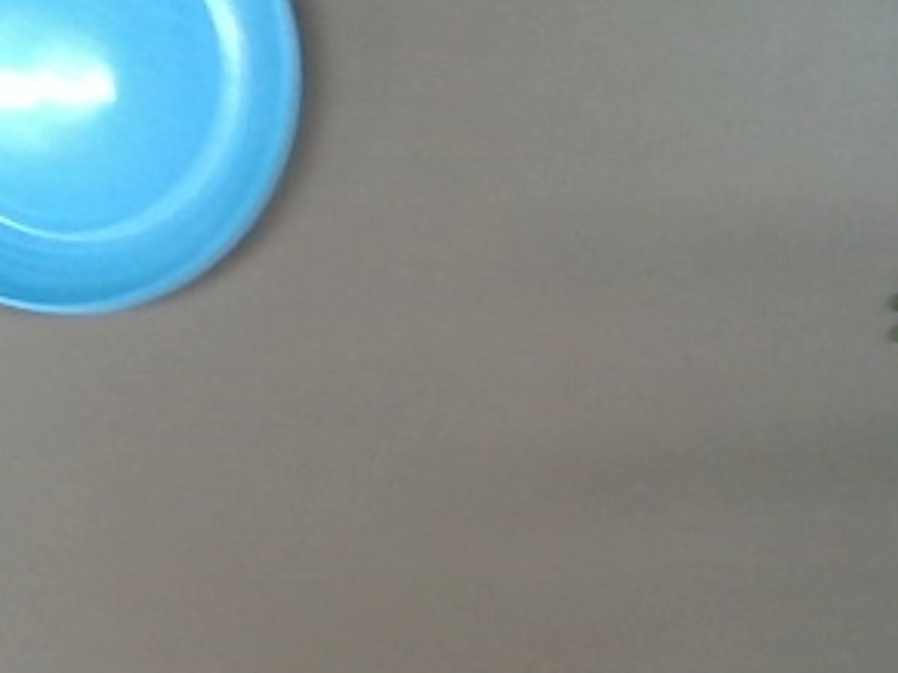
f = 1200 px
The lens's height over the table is 54.4 cm.
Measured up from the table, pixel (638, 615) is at 0.0 cm.
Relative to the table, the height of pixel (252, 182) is 1.9 cm.
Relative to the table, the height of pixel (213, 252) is 2.2 cm.
